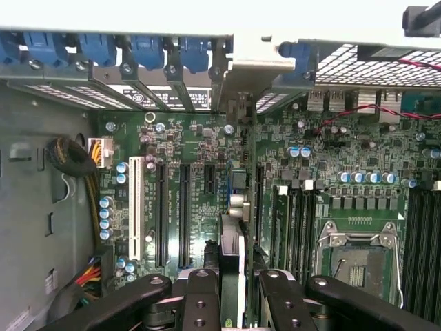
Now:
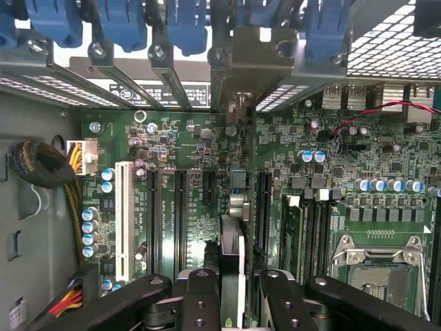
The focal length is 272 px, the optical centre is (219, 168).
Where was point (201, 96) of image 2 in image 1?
[203, 99]
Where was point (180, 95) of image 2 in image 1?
[185, 99]
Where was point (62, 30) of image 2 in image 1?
[103, 56]
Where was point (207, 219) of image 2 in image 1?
[207, 207]
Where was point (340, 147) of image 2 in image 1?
[323, 144]
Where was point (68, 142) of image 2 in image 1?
[89, 139]
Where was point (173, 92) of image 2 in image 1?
[180, 97]
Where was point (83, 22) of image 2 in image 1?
[116, 48]
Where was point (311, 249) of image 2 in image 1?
[299, 233]
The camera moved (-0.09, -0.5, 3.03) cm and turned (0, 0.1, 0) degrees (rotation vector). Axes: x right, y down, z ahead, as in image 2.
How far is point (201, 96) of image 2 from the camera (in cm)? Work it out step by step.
Same point in image 1: (203, 99)
Lens distortion: small
Without the rotation = (203, 99) rotated by (0, -0.1, 0) degrees = (203, 99)
Parallax in y = 99 − 96 = 3 px, too small to triangulate
Estimated depth ≈ 15.6 cm
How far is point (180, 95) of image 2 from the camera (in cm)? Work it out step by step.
Same point in image 1: (185, 99)
Lens distortion: small
Without the rotation = (185, 99) rotated by (0, -0.1, 0) degrees = (185, 99)
Parallax in x = 185 − 180 = 5 px, too small to triangulate
Estimated depth ≈ 14.8 cm
